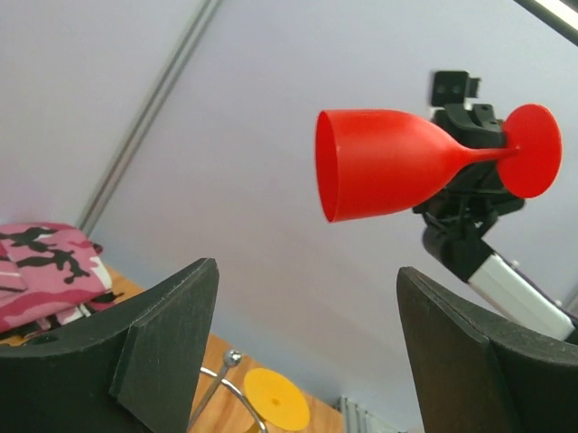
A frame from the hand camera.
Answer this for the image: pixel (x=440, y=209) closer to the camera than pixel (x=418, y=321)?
no
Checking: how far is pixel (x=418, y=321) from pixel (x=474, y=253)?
approximately 16.2 inches
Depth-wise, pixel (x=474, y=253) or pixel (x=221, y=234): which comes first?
pixel (x=474, y=253)
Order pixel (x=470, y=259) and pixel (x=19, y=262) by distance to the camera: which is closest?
pixel (x=470, y=259)
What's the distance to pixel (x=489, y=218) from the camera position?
approximately 18.9 inches
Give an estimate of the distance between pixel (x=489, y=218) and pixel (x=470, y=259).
approximately 2.2 inches
